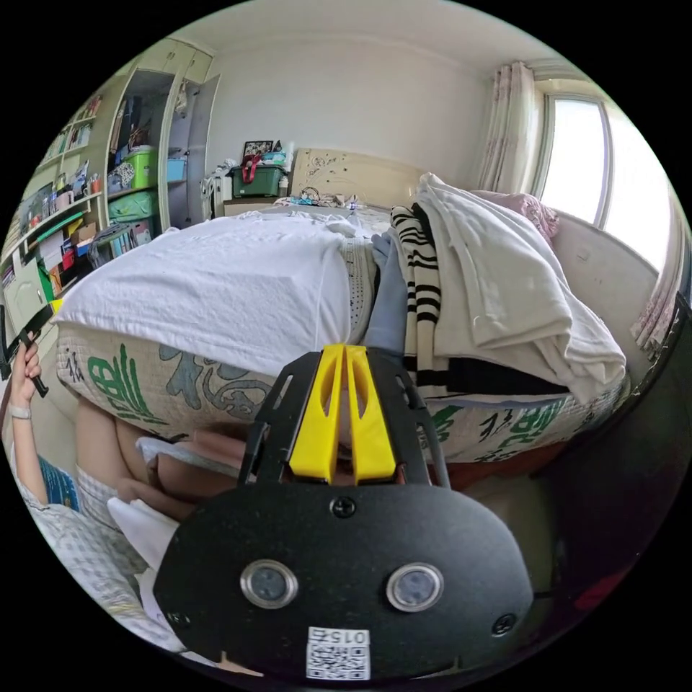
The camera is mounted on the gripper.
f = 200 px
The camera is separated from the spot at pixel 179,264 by 0.24 m.
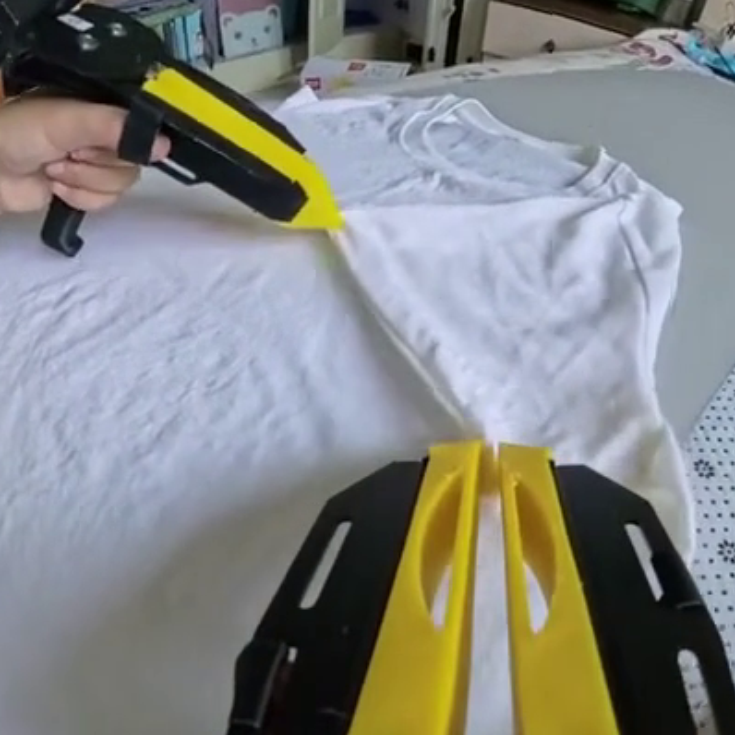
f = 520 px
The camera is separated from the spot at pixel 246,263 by 0.35 m.
